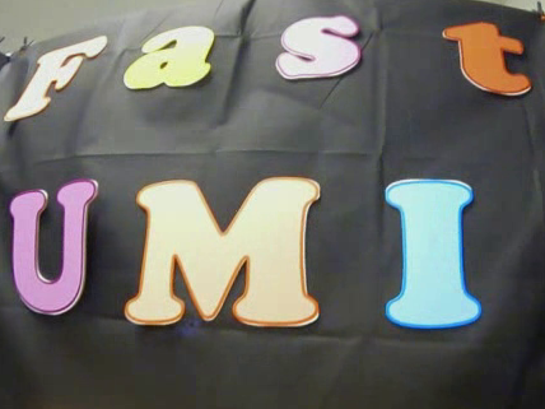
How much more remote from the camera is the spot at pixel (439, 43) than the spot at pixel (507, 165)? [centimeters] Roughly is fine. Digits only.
15
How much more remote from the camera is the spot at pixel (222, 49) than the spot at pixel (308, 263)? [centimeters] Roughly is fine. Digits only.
24
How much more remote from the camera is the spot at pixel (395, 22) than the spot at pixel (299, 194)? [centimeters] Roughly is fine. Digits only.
14
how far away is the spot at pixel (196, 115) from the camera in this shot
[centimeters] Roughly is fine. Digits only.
89
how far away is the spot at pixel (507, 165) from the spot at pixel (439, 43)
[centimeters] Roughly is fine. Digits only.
39
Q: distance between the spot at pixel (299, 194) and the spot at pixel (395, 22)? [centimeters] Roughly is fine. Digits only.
58
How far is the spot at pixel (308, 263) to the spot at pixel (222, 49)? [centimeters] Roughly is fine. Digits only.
65
